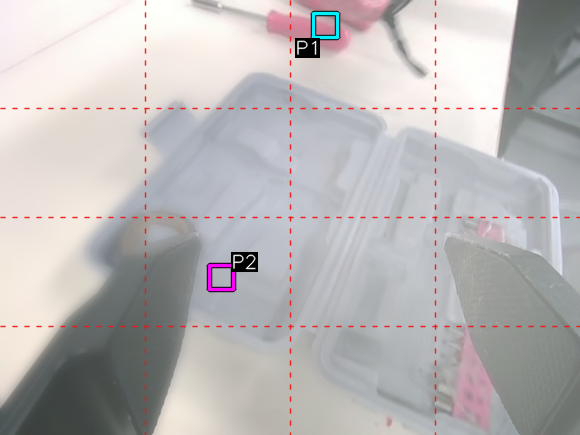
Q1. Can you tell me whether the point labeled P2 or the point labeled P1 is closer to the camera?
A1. The point labeled P2, it seems.

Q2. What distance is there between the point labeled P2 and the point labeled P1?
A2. About 27.4 centimetres apart.

